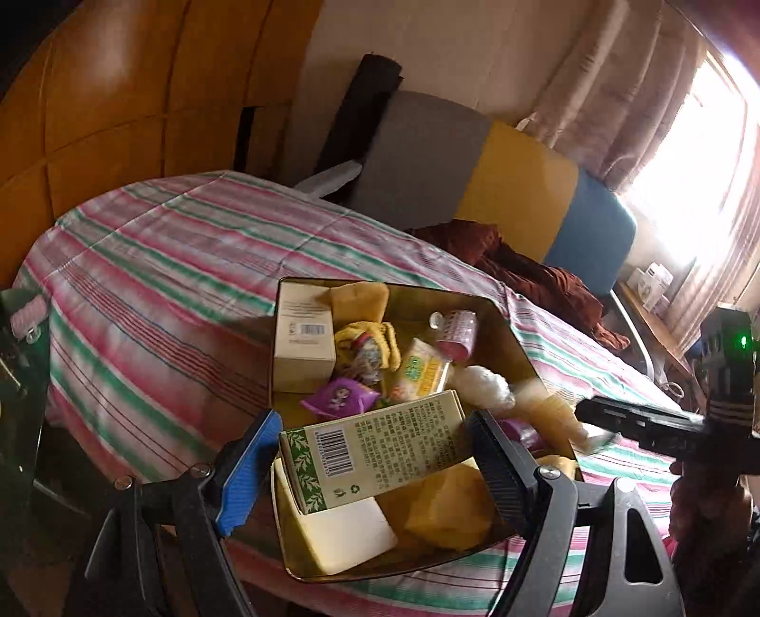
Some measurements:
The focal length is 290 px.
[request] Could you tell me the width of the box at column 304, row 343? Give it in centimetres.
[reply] about 4.9 cm
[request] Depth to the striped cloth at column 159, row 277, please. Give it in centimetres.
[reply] about 30.4 cm
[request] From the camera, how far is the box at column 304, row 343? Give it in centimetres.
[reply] about 23.6 cm
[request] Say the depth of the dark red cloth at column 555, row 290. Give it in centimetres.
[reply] about 60.8 cm
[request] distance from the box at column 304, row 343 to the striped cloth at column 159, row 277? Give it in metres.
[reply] about 0.246 m
